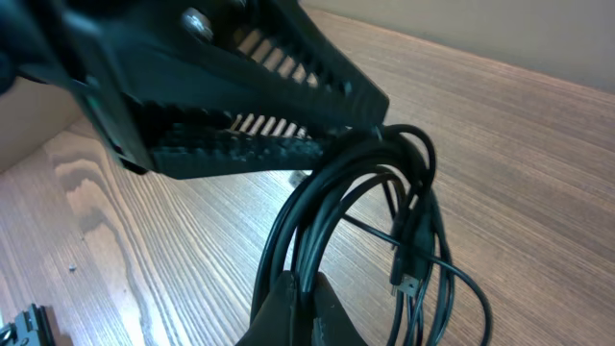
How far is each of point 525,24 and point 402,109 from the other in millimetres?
203

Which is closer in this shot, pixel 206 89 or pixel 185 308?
pixel 206 89

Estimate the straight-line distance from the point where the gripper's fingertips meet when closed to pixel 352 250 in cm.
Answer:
29.1

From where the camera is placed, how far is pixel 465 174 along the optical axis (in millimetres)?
395

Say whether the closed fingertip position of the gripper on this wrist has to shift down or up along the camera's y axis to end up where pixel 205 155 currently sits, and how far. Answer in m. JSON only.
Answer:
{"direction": "up", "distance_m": 0.041}

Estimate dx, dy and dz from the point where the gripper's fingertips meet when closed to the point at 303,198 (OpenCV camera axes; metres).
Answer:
(0.000, -0.026, 0.007)

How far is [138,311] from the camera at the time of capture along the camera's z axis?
395 mm

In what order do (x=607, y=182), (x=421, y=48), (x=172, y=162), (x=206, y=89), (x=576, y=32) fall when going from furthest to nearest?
(x=421, y=48), (x=576, y=32), (x=607, y=182), (x=172, y=162), (x=206, y=89)

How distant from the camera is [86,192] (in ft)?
1.805

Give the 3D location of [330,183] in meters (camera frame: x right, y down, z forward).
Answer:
(0.009, 0.004, 0.105)

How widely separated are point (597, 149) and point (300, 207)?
0.449m

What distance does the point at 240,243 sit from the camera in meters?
0.416

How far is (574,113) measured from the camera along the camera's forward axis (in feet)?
1.335

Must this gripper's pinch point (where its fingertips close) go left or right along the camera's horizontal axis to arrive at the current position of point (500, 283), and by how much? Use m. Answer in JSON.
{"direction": "right", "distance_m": 0.201}

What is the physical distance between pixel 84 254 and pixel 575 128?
2.330 feet

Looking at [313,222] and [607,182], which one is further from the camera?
[607,182]

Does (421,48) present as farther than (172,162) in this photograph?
Yes

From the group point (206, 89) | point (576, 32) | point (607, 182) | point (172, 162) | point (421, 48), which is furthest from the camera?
point (421, 48)

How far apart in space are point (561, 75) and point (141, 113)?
1.851 ft

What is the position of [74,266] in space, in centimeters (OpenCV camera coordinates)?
(-34.4, 14.2, 46.2)

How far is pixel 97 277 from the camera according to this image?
17.34 inches

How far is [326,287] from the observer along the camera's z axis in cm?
8.0

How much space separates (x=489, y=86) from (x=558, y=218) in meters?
0.221

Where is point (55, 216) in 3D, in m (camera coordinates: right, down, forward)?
(-0.431, 0.077, 0.534)

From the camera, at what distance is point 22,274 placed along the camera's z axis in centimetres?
47.8

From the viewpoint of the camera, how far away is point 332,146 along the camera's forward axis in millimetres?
117

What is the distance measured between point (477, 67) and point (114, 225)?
628mm
